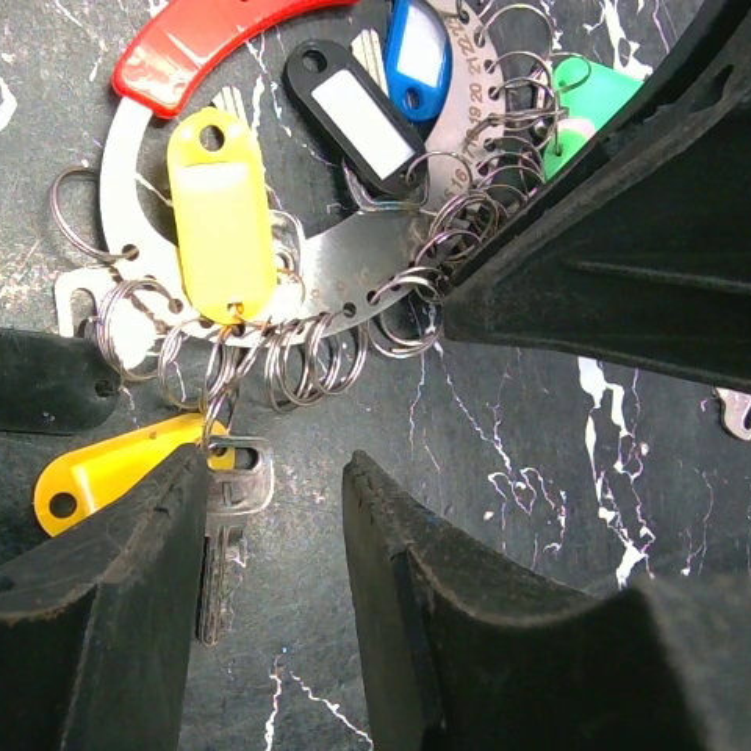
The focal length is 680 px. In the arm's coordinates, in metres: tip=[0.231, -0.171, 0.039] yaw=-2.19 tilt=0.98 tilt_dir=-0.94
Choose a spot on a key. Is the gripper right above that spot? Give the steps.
Key: at (241, 493)
Where the gripper would land: (231, 454)
Gap right in the picture ≈ 0.003 m
Gap up in the picture ≈ -0.010 m
Picture right, in the arm's axes = (cos(yaw), sin(yaw)) = (cos(-2.19), sin(-2.19)) = (-0.580, -0.814)
Picture up, in the arm's axes = (-sin(yaw), cos(yaw)) = (0.814, -0.580)
Move = gap right × picture right + gap up × picture up = 0.003 × (-0.580, -0.814) + (-0.010) × (0.814, -0.580) = (-0.010, 0.003) m
Target = tip + move = (0.231, -0.171) + (-0.010, 0.003) = (0.221, -0.168) m
Length of the move = √((-0.010)² + 0.003²) = 0.010 m
Lined up (within 0.02 m)? 0.010 < 0.02, so yes
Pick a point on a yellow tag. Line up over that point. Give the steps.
Yellow tag: at (218, 179)
Where the gripper would land: (231, 454)
Gap right in the picture ≈ -0.009 m
Gap up in the picture ≈ 0.065 m
Picture right, in the arm's axes = (cos(yaw), sin(yaw)) = (cos(-2.19), sin(-2.19)) = (-0.580, -0.814)
Picture up, in the arm's axes = (-sin(yaw), cos(yaw)) = (0.814, -0.580)
Move = gap right × picture right + gap up × picture up = -0.009 × (-0.580, -0.814) + 0.065 × (0.814, -0.580) = (0.058, -0.030) m
Target = tip + move = (0.231, -0.171) + (0.058, -0.030) = (0.289, -0.201) m
Length of the move = √(0.058² + (-0.030)²) = 0.065 m
Already lined up (within 0.02 m)? 0.065 ≥ 0.02, so no
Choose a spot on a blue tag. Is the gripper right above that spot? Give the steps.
Blue tag: at (416, 43)
Where the gripper would land: (231, 454)
Gap right in the picture ≈ 0.054 m
Gap up in the picture ≈ 0.116 m
Picture right, in the arm's axes = (cos(yaw), sin(yaw)) = (cos(-2.19), sin(-2.19)) = (-0.580, -0.814)
Picture up, in the arm's axes = (-sin(yaw), cos(yaw)) = (0.814, -0.580)
Move = gap right × picture right + gap up × picture up = 0.054 × (-0.580, -0.814) + 0.116 × (0.814, -0.580) = (0.063, -0.111) m
Target = tip + move = (0.231, -0.171) + (0.063, -0.111) = (0.294, -0.282) m
Length of the move = √(0.063² + (-0.111)²) = 0.128 m
Lined up (within 0.02 m)? 0.128 ≥ 0.02, so no
